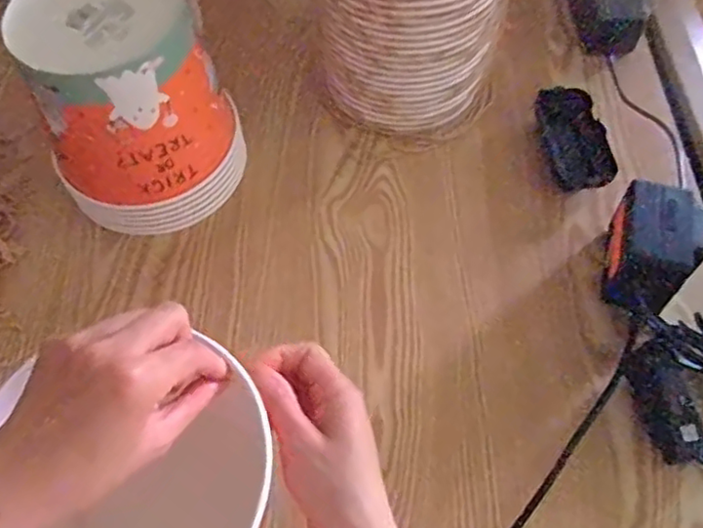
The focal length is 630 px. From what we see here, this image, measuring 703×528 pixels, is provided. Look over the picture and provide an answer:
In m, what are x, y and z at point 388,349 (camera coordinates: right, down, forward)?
(0.029, 0.068, 0.500)

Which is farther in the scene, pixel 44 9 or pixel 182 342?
pixel 44 9

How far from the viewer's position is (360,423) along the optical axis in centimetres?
35.5

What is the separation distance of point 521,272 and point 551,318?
0.152ft

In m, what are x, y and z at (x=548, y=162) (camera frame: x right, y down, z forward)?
(0.179, -0.093, 0.579)

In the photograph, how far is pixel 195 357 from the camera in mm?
319

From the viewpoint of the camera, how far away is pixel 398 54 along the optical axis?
1.725ft

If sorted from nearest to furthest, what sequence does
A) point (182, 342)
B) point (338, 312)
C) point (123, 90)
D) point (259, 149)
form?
point (182, 342) → point (123, 90) → point (338, 312) → point (259, 149)

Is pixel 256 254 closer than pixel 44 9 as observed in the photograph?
No

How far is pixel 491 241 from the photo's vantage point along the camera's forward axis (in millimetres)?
549

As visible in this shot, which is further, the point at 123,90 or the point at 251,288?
the point at 251,288

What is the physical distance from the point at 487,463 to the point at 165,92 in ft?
1.15

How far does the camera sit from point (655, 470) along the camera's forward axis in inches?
17.73

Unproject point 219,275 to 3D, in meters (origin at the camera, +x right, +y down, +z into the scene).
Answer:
(-0.111, 0.010, 0.532)

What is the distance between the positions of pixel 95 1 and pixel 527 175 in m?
0.38

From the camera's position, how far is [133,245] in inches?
21.42

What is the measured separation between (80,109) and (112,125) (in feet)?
0.08

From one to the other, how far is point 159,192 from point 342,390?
0.803 feet

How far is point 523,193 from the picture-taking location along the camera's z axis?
570mm

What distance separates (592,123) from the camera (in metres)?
0.58

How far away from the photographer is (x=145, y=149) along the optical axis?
0.47m

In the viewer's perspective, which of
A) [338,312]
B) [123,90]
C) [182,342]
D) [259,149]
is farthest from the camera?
[259,149]

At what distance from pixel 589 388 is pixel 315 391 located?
0.23m
